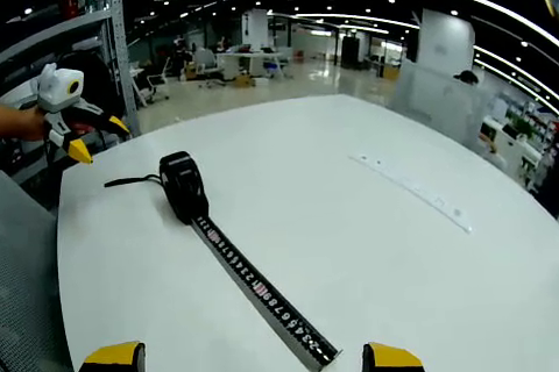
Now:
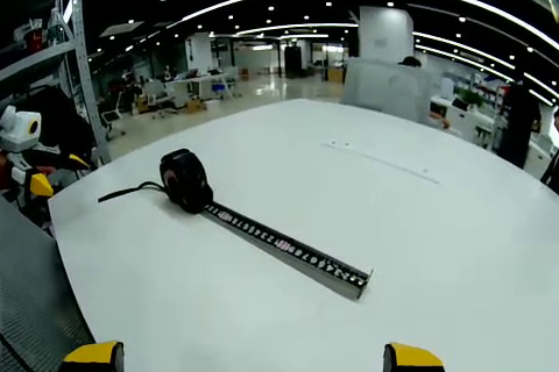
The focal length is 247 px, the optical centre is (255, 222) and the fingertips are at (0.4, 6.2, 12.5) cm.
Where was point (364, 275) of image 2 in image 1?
[333, 350]
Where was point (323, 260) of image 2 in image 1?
[295, 320]
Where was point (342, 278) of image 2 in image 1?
[308, 347]
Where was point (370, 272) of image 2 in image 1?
[340, 350]
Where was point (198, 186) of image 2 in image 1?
[193, 195]
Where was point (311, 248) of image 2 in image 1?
[287, 301]
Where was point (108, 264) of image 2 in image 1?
[94, 264]
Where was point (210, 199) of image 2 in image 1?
[204, 211]
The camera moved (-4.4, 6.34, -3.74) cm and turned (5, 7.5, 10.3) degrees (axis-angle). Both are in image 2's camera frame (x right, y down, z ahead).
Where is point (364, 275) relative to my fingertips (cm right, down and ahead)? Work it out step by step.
Same point in image 1: (333, 350)
Lens distortion: too large to triangulate
Depth by eye ≈ 22.5 cm
Right of the camera ≈ 10.8 cm
Down from the camera ≈ 5.2 cm
From the fingertips = (right, down, depth) - fingertips = (10.8, 5.2, 22.5) - (0.4, 6.2, 12.5) = (10.4, -1.0, 10.0) cm
Between the fingers? no
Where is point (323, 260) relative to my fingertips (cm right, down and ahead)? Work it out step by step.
Same point in image 1: (295, 320)
Lens distortion: small
With the camera's turn undone = (295, 320) rotated by (-5, -7.5, -10.3) degrees = (282, 338)
Parallax in y = 338 - 260 = 78 px
Pixels from centre = 338 - 222 = 116 px
Depth = (focal length * move down - pixels from centre * move ahead) / parallax = (247 * 6.34 - 116 * (-3.74)) / 78 = (1565.98 - (-433.84)) / 78 = 1999.82 / 78 = 25.6 cm
Right of the camera ≈ 7.3 cm
Down from the camera ≈ 4.1 cm
From the fingertips = (right, down, depth) - fingertips = (7.3, 4.1, 25.6) - (0.4, 6.2, 12.5) = (6.9, -2.1, 13.1) cm
Between the fingers? no
